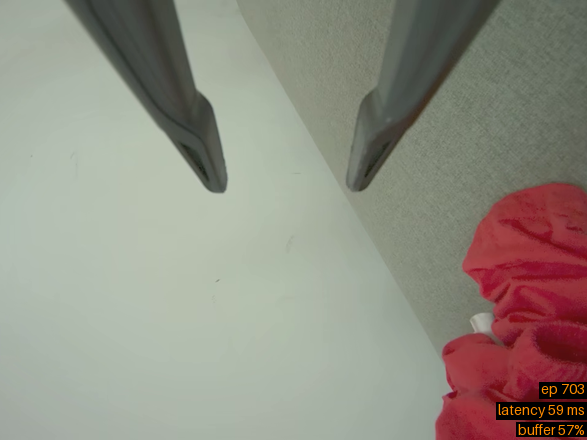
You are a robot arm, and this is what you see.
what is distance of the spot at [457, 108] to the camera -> Roughly 19.0 centimeters.
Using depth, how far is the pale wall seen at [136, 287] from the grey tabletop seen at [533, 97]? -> Roughly 62.5 centimeters.
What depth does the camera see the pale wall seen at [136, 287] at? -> Roughly 57.1 centimeters.
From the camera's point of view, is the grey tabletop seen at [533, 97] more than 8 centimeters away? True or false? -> True.
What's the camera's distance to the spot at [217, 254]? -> Roughly 60.3 centimeters.
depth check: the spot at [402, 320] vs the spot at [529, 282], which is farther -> The spot at [402, 320].
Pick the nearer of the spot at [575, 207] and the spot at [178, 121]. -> The spot at [178, 121].
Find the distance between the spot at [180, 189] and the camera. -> Roughly 67.7 centimeters.
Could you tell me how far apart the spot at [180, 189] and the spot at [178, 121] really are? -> Roughly 64.4 centimeters.
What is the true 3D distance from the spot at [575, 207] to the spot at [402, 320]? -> Roughly 45.6 centimeters.
